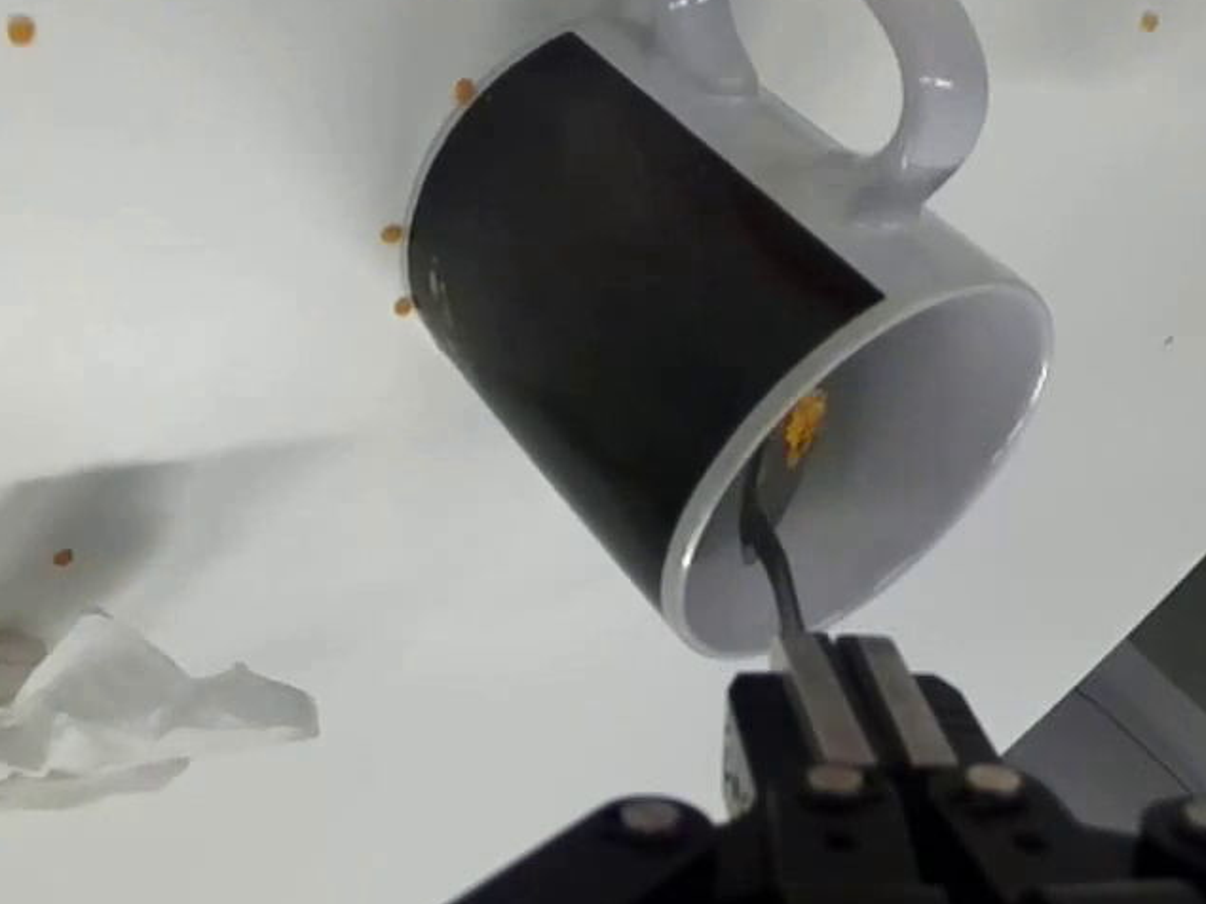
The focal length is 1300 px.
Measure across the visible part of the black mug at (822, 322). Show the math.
Actual size ≈ 12.2 cm
Edge pixels: (576, 26), (971, 501)
Size in pixels = √((971 - 576)² + (501 - 26)²) = 618 px
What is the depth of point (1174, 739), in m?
2.14
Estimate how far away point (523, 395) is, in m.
0.24
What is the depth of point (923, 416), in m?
0.27
